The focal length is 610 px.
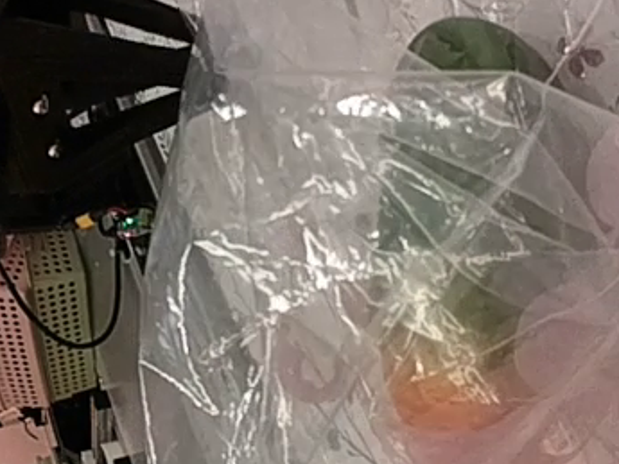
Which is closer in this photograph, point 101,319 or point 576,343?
point 576,343

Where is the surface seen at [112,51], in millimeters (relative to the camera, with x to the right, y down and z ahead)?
(-62, -58, 182)

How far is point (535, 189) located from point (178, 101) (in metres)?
0.127

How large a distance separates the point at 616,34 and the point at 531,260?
63 mm

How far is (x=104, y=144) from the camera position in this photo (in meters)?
0.208

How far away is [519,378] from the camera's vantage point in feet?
0.507

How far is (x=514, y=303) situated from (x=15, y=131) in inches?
6.35

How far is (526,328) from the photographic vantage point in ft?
0.505

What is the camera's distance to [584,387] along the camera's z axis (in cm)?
14.7

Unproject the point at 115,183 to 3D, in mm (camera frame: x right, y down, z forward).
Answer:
(-170, -43, 519)

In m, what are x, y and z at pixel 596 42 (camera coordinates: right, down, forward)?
(0.075, -0.049, 0.143)

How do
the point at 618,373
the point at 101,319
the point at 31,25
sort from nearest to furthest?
the point at 618,373
the point at 31,25
the point at 101,319

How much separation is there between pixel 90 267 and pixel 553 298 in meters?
0.744

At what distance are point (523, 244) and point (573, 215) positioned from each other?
16 millimetres

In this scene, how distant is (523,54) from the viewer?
0.532 feet

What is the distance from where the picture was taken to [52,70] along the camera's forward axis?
0.569ft

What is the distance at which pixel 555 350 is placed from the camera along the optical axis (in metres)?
0.150

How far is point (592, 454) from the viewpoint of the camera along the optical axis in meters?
0.147

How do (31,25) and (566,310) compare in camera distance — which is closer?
(566,310)

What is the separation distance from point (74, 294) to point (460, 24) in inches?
30.17

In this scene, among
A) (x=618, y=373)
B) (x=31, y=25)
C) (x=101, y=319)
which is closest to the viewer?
(x=618, y=373)

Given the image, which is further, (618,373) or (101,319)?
(101,319)

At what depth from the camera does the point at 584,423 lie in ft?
0.486
